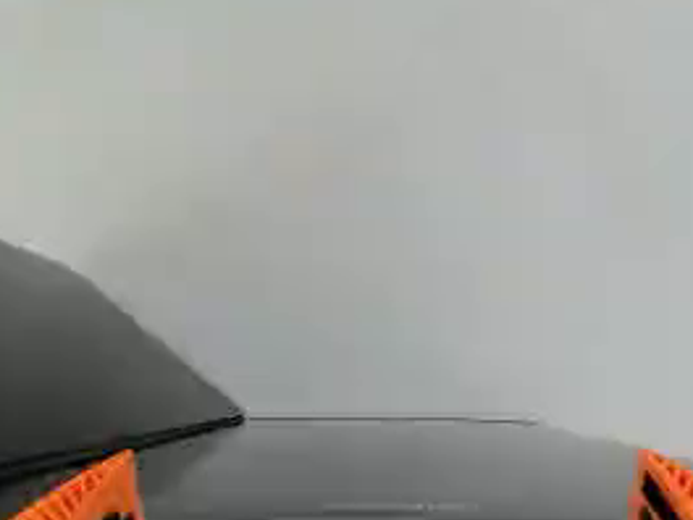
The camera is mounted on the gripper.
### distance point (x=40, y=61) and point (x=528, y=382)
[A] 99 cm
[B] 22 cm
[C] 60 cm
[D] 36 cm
A

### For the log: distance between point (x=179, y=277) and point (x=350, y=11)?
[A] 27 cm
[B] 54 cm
B

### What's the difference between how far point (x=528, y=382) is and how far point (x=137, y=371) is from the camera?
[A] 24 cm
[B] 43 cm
A

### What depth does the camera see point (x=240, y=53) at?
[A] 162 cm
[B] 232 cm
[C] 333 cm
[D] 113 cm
D

